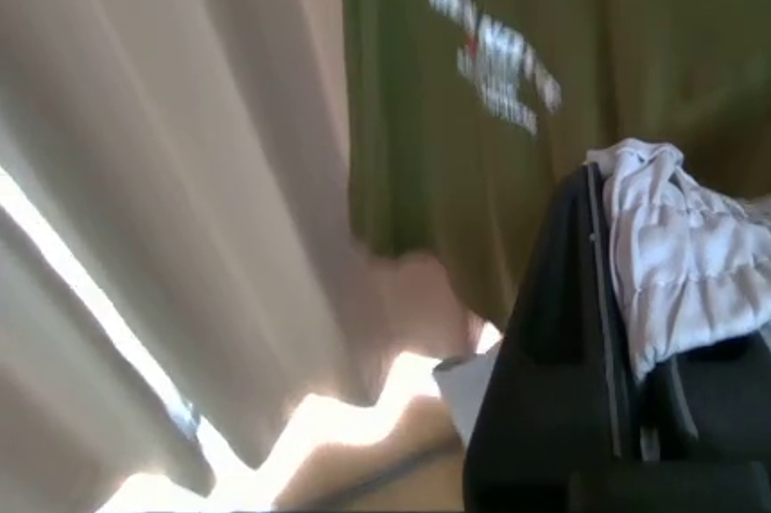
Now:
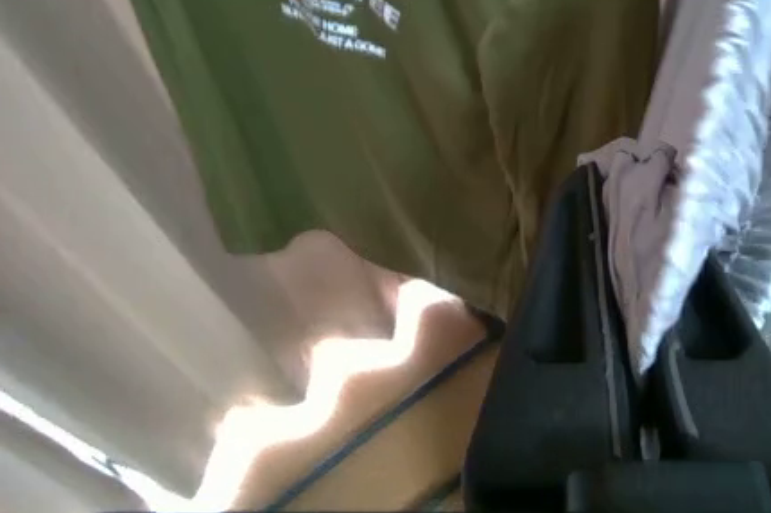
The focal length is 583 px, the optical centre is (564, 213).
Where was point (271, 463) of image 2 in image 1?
[327, 461]
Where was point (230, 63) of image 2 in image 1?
[393, 98]
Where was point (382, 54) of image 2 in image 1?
[534, 122]
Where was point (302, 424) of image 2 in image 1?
[364, 432]
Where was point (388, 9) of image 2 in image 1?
[551, 85]
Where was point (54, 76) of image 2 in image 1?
[248, 81]
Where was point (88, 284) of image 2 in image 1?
[223, 259]
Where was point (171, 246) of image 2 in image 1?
[298, 243]
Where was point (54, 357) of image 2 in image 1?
[179, 318]
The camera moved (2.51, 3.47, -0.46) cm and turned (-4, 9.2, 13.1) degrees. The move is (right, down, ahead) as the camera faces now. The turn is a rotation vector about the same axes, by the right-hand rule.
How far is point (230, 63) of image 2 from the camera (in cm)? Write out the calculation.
In image 1: (393, 98)
Lens distortion: small
With the camera's turn undone = (393, 98) rotated by (4, -9.2, -13.1) degrees = (254, 103)
Disparity in y = 103 - 63 = 40 px
Pixels from centre = 103 - 213 = -110 px
Depth = (focal length × move down - pixels from centre × move ahead) / disparity = (583 × 3.47 - (-110) × (-0.46)) / 40 = (2023.01 - 50.6) / 40 = 1972.41 / 40 = 49.3 cm
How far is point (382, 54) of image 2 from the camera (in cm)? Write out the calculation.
In image 1: (534, 122)
Lens distortion: small
With the camera's turn undone = (534, 122) rotated by (4, -9.2, -13.1) degrees = (413, 98)
Disparity in y = 98 - 54 = 44 px
Pixels from centre = 98 - 213 = -115 px
Depth = (focal length × move down - pixels from centre × move ahead) / disparity = (583 × 3.47 - (-115) × (-0.46)) / 44 = (2023.01 - 52.9) / 44 = 1970.11 / 44 = 44.8 cm
